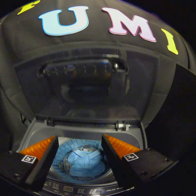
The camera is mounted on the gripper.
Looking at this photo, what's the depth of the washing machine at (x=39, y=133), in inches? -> Approximately 8.8 in.
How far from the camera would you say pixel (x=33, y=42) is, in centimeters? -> I'd say 33.2 cm.
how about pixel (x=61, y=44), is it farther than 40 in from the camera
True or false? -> False.
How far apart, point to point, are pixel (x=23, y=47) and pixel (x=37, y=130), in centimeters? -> About 59.1 cm apart.
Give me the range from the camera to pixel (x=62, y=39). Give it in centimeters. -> The camera is 37.0 cm from pixel (x=62, y=39).
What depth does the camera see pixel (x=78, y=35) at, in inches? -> The depth is 14.6 in.
